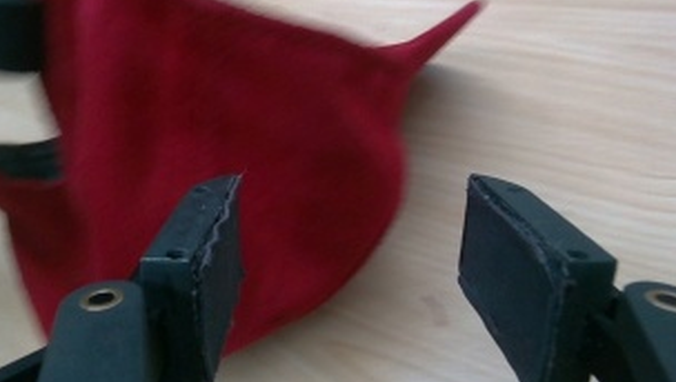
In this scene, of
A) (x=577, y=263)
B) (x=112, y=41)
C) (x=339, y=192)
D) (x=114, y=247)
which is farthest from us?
(x=339, y=192)

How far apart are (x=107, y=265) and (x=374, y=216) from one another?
3.65 inches

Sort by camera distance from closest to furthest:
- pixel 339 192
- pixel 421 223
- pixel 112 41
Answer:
pixel 112 41
pixel 339 192
pixel 421 223

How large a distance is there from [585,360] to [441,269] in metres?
0.128

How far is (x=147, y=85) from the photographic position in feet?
0.449

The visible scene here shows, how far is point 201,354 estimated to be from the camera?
71 millimetres

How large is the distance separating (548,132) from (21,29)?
0.224 metres

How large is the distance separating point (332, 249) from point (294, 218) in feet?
0.066

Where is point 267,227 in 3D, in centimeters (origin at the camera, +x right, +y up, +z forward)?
(-2.5, -1.3, 17.0)

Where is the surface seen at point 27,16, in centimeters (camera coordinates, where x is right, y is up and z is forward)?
(-7.9, 4.5, 11.8)

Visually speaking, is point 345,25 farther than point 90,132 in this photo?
Yes

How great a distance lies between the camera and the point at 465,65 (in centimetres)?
29.1

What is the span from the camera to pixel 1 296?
23.5cm

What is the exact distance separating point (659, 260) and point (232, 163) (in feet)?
0.533

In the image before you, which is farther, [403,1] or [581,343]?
[403,1]

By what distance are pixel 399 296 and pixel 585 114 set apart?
5.37 inches

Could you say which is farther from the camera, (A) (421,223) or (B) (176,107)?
(A) (421,223)

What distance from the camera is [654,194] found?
0.683ft

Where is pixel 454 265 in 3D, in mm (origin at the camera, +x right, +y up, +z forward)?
(48, -31, 202)

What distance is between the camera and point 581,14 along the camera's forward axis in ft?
0.996

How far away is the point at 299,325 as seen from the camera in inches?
7.75

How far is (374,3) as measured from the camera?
1.196ft

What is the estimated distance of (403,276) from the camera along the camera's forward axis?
0.668 ft
